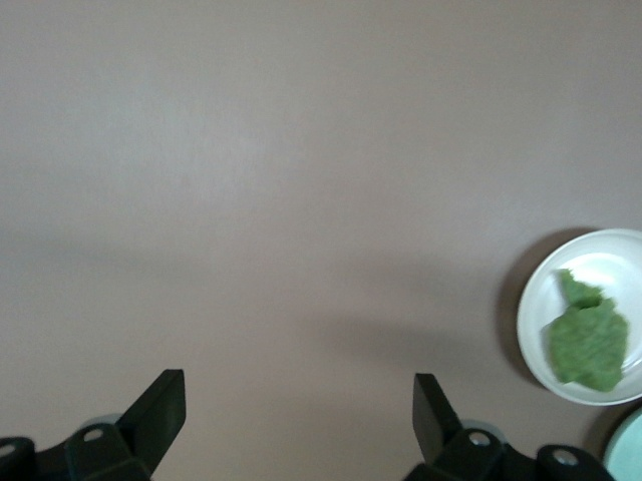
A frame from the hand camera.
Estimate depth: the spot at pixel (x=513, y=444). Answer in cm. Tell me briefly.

Roughly 46.3 cm.

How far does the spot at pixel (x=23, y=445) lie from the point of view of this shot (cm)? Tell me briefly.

9.9 cm from the camera.

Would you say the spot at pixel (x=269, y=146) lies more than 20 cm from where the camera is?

yes

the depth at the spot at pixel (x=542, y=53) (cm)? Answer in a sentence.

The spot at pixel (x=542, y=53) sits about 41.9 cm away.

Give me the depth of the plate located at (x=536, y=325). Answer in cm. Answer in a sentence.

It's 43.9 cm away.

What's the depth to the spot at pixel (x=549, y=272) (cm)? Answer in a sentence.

It's roughly 43.2 cm from the lens.

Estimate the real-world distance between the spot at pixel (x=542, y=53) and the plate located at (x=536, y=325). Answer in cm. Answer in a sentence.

That's roughly 30.1 cm.

